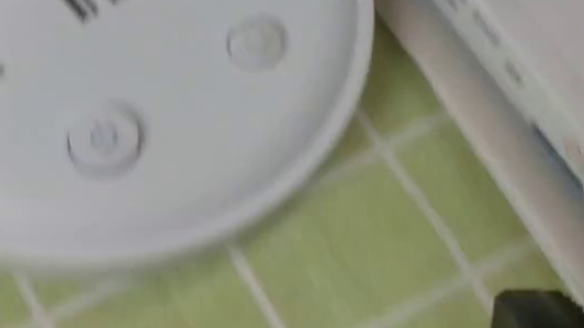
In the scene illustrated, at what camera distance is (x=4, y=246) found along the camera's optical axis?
206 millimetres

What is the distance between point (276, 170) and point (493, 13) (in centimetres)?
6.1

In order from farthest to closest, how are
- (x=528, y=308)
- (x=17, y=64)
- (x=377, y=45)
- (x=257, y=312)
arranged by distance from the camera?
(x=377, y=45)
(x=257, y=312)
(x=17, y=64)
(x=528, y=308)

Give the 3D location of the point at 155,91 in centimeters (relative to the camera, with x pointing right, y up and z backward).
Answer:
(-3.0, 1.6, -21.6)

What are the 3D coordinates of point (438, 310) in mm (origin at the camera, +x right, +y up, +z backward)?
(35, -35, -246)

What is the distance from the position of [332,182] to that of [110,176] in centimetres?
6.3

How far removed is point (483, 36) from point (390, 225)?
2.03 inches

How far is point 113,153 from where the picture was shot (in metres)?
0.209

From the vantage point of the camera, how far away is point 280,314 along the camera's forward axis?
0.238 m

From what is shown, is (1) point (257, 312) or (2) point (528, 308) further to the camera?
(1) point (257, 312)

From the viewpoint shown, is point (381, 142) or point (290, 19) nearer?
point (290, 19)

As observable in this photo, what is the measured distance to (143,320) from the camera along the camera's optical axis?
232 millimetres

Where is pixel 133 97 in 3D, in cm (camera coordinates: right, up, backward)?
(-3.5, 1.5, -21.4)

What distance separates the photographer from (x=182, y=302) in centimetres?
23.5

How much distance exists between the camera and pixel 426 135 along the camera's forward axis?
25.7 cm

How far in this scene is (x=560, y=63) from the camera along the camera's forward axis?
0.229 meters

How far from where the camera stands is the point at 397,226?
0.818ft

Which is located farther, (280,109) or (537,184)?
(537,184)

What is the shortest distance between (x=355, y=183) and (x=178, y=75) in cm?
5.8

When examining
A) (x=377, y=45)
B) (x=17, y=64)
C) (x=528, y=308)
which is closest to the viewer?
(x=528, y=308)

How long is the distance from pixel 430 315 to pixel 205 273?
2.17 inches

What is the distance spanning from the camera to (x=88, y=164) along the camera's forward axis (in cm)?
20.8

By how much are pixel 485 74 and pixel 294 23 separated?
0.183 ft
